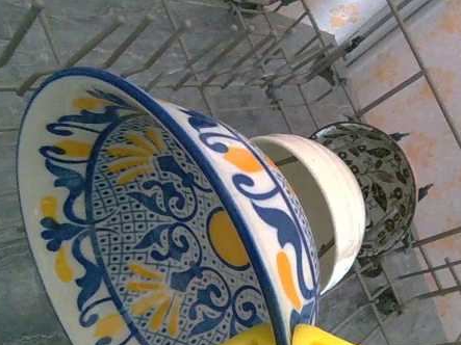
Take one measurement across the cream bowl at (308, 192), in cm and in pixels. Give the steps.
Actual span ≈ 8.8 cm
Edge pixels: (293, 135), (351, 264)
Span in the image = √((351 − 293)² + (264 − 135)²) = 141 px
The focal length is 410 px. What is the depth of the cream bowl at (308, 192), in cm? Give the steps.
Depth = focal length × actual span ÷ span in the image = 410 × 8.8 ÷ 141 = 25.6 cm
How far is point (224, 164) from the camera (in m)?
0.088
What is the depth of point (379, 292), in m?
0.412
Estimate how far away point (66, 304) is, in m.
0.156
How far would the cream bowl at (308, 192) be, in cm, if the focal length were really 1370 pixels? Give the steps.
Depth = focal length × actual span ÷ span in the image = 1370 × 8.8 ÷ 141 = 85.5 cm
